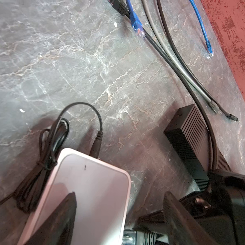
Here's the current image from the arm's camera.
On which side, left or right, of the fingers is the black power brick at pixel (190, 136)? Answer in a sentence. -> Horizontally, the black power brick at pixel (190, 136) is offset from the gripper to the right.
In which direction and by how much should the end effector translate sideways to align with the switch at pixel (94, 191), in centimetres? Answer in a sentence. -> To be in line with the switch at pixel (94, 191), the fingertips should slide 1.8 centimetres left.
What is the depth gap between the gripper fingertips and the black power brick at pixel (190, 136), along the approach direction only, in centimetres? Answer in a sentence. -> The along-axis distance from the fingertips to the black power brick at pixel (190, 136) works out to 10.5 centimetres.
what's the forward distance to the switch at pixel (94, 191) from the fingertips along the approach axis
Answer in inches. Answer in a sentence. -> The along-axis distance from the fingertips to the switch at pixel (94, 191) works out to 0.5 inches.
